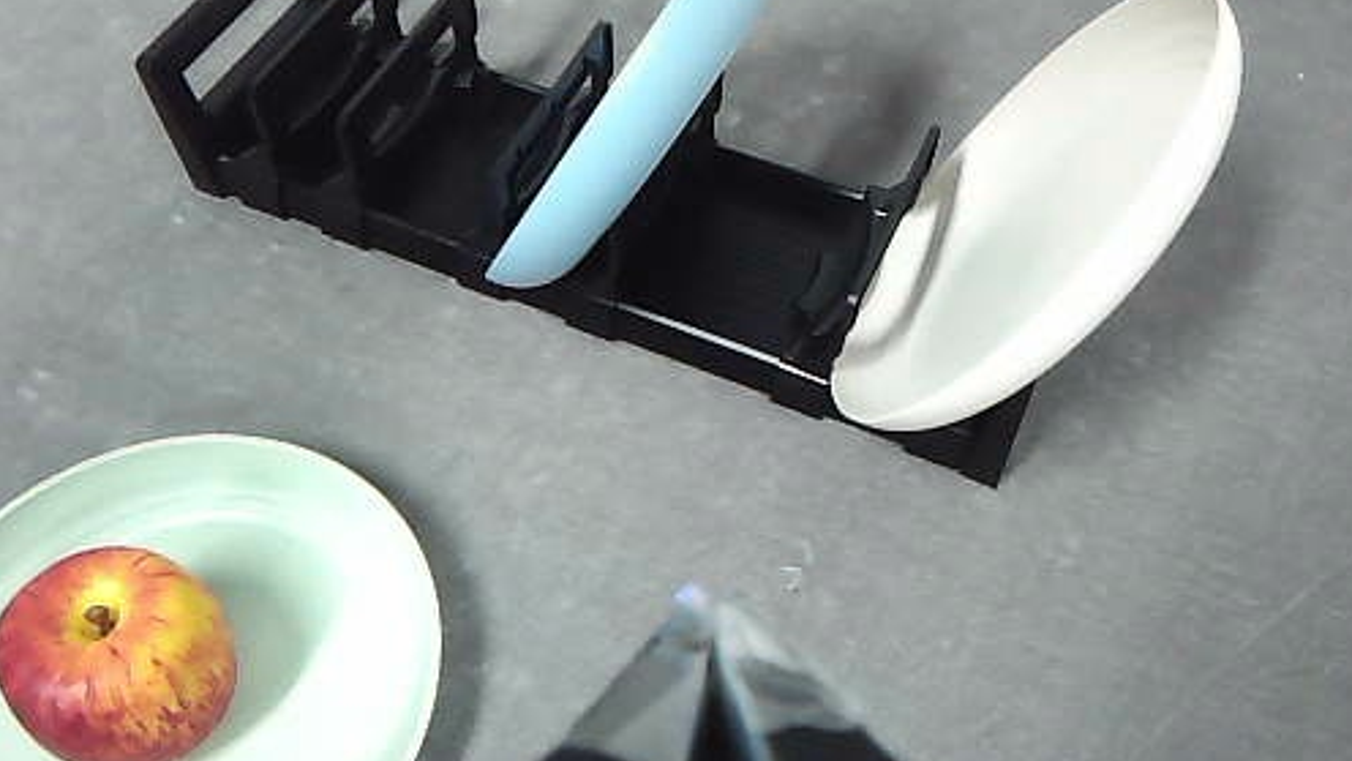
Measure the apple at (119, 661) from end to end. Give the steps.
Physical size: about 7.6 cm
Opposite edges: (50, 569), (187, 752)
Apparent size = sqrt((187 - 50)^2 + (752 - 569)^2) = 229 px
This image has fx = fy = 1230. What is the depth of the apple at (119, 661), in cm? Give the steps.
Distance = focal length * physical size / apparent size = 1230 * 7.6 / 229 = 40.8 cm
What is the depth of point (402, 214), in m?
0.575
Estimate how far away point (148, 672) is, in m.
0.398
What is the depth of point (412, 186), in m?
0.587
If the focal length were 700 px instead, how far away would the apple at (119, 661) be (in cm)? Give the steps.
Distance = focal length * physical size / apparent size = 700 * 7.6 / 229 = 23.2 cm
